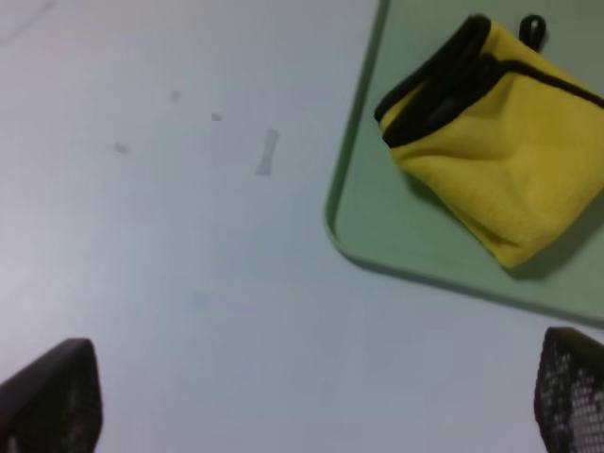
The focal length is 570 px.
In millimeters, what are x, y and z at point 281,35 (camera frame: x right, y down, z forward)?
(-17, -145, 436)

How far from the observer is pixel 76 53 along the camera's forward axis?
1.402 feet

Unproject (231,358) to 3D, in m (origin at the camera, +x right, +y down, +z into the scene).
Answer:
(-0.045, 0.082, 0.359)

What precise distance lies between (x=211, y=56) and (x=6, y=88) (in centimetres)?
14.9

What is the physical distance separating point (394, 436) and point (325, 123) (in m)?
0.215

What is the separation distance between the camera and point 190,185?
0.396 m

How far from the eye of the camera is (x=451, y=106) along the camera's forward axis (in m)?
0.372

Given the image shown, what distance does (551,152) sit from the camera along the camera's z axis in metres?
0.377

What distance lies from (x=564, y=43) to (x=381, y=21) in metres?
0.138

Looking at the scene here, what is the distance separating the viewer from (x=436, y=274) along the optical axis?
383 mm

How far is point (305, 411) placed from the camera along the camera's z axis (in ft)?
1.146

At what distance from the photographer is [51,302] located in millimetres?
368

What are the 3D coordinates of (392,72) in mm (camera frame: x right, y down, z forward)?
(65, -115, 428)

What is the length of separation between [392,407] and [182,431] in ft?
0.414

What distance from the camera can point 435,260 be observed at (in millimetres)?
386

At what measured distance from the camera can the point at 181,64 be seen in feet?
1.399

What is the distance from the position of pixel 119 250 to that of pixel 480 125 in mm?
249

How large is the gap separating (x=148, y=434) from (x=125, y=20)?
29.7 centimetres
